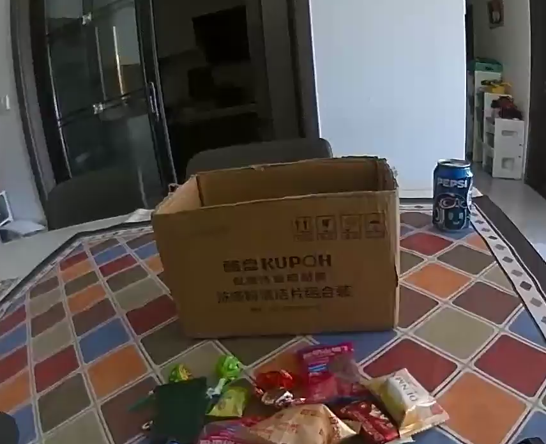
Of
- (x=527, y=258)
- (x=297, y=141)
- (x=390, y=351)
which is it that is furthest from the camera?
(x=297, y=141)

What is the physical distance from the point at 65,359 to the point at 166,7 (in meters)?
3.59

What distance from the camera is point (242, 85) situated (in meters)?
3.44

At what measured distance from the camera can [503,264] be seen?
1.525 ft

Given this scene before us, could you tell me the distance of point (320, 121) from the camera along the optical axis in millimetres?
1563

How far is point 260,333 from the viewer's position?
15.70 inches

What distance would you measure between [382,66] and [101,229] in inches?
45.51

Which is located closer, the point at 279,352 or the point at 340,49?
the point at 279,352

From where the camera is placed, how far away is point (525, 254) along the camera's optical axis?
1.583 ft

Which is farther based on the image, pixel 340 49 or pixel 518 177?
pixel 518 177

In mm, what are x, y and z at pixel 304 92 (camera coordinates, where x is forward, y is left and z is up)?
(1531, -105, 524)

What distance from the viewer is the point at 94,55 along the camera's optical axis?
176.2 centimetres

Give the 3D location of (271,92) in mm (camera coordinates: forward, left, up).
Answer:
(1780, 25, 606)

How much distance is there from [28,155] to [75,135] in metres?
0.30

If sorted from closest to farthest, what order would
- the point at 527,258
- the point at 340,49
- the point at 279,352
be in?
the point at 279,352, the point at 527,258, the point at 340,49

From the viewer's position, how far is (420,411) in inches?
9.96

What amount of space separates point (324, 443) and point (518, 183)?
369.1 cm

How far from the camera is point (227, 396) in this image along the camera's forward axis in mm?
308

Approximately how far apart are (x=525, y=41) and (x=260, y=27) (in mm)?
2637

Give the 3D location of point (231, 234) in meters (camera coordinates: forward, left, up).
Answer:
(0.358, 0.038, -0.011)

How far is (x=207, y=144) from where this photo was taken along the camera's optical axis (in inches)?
144.47

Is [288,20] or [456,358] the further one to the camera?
[288,20]

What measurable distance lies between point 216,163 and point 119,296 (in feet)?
1.60
